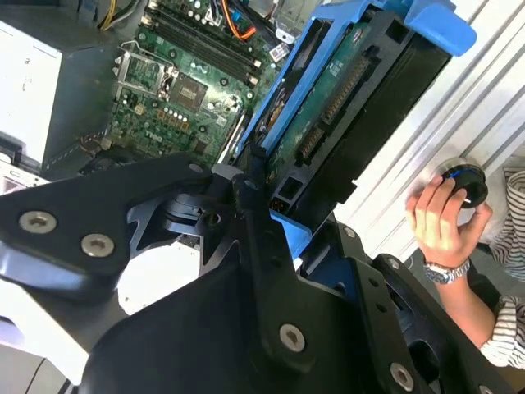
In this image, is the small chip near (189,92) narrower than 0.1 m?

Yes

